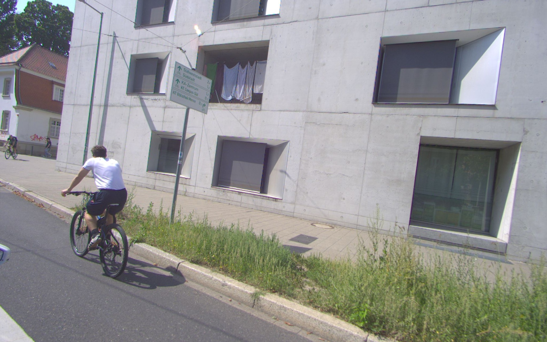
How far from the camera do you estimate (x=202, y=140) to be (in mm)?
12151

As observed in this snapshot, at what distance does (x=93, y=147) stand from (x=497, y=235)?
59.6 ft

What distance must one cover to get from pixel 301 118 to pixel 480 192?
6.38 metres

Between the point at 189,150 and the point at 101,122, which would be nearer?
the point at 189,150

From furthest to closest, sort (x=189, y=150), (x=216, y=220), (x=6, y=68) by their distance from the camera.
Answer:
(x=6, y=68) > (x=189, y=150) > (x=216, y=220)

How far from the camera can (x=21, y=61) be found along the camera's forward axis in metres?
26.5

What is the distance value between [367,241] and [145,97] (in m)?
12.0

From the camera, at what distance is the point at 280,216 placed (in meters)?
10.2

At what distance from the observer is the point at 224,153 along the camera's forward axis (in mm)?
11931

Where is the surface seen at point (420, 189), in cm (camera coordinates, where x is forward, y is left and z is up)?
(990, -514, -37)

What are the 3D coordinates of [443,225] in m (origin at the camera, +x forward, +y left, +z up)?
(9.50, -5.70, -1.53)

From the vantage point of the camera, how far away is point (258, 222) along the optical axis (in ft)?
28.0

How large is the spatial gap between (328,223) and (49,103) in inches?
1222

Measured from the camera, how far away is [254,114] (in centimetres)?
1108

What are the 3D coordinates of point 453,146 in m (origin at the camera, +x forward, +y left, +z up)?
(9.48, -6.03, 1.04)

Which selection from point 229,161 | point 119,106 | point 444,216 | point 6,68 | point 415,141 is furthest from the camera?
point 6,68

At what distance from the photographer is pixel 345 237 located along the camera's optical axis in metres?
7.87

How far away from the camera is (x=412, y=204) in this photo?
858 centimetres

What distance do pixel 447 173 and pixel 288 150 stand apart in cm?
552

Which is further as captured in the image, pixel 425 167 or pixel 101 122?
pixel 101 122

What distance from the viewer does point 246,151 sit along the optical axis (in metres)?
11.5

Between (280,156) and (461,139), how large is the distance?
19.0ft

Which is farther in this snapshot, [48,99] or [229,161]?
[48,99]
